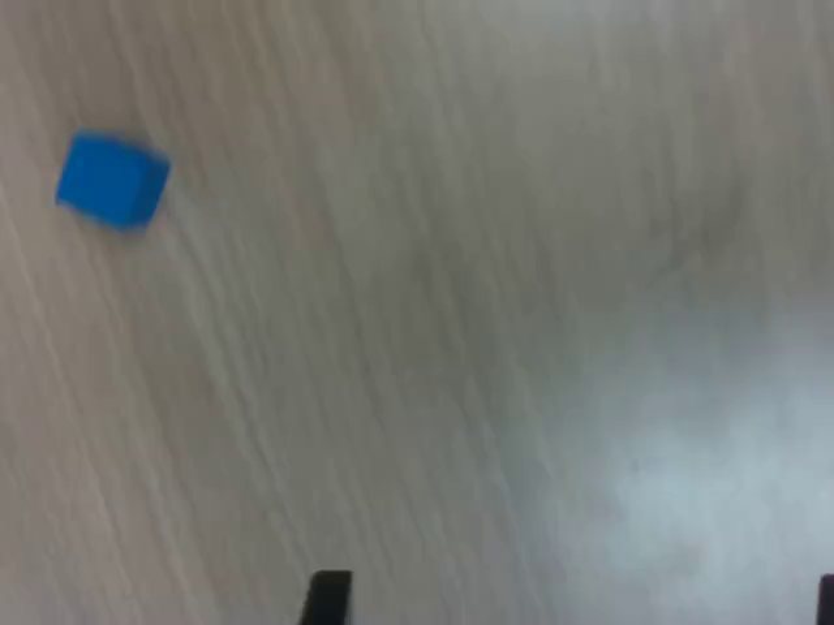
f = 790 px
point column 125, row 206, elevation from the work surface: 27 mm.
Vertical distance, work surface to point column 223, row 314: 0 mm.
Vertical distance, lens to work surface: 292 mm.
